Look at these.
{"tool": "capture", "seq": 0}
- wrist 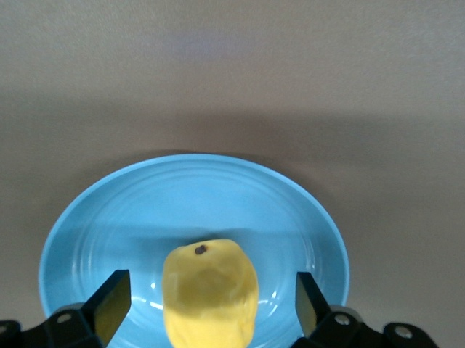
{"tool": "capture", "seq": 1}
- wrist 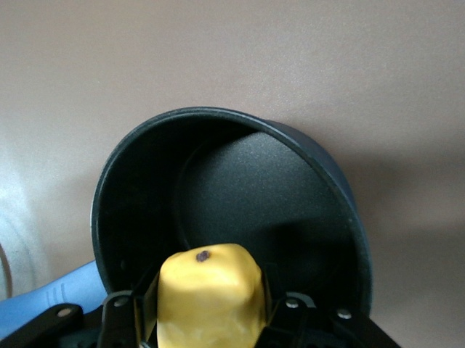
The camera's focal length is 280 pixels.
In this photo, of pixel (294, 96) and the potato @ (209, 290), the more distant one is pixel (294, 96).
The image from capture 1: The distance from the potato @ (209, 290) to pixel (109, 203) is 0.105 m.
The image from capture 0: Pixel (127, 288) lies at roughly 0.147 m from the camera.
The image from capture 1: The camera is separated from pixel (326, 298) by 0.184 m.
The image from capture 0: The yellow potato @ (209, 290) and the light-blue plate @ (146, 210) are 0.066 m apart.
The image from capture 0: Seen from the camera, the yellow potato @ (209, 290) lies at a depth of 0.154 m.
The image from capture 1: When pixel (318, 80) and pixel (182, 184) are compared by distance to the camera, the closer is pixel (318, 80).
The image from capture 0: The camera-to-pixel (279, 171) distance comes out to 0.185 m.
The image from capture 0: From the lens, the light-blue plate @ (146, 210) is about 0.183 m away.
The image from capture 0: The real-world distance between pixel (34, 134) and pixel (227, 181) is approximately 0.121 m.
